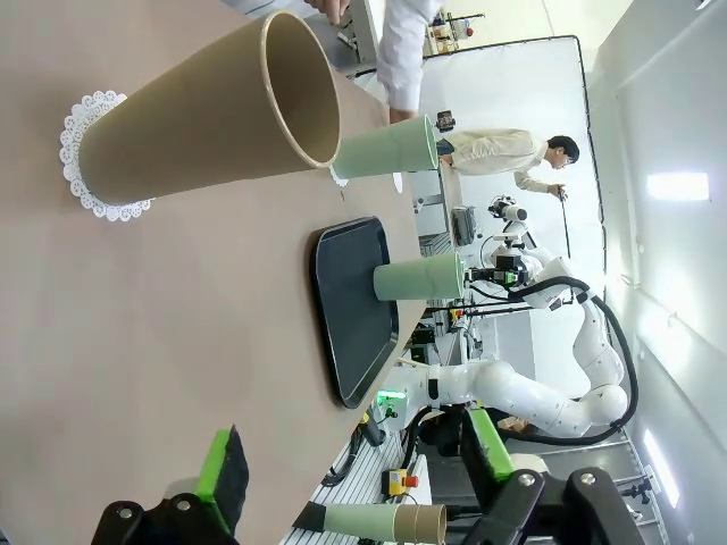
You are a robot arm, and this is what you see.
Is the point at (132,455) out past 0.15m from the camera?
Yes
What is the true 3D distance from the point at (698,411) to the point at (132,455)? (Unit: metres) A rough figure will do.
3.26
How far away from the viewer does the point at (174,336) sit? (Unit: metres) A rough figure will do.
0.30
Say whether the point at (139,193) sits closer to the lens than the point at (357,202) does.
Yes
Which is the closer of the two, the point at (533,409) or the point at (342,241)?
point at (342,241)
